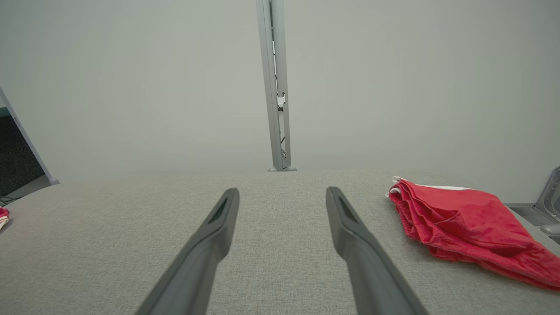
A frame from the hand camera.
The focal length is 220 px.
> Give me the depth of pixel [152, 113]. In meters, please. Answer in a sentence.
Pixel [152, 113] has a depth from the camera of 0.741 m.
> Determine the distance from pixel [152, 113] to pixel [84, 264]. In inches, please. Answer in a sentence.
A straight line from pixel [152, 113] to pixel [84, 264] would be 23.7 in long.
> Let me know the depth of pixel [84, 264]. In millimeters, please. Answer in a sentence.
Looking through the camera, pixel [84, 264] is about 273 mm away.
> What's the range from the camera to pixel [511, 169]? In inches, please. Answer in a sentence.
From where the picture was taken, pixel [511, 169] is about 28.3 in away.
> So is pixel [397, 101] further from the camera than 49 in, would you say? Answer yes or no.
no
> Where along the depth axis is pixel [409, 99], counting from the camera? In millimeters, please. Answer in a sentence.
Pixel [409, 99] sits 655 mm from the camera.
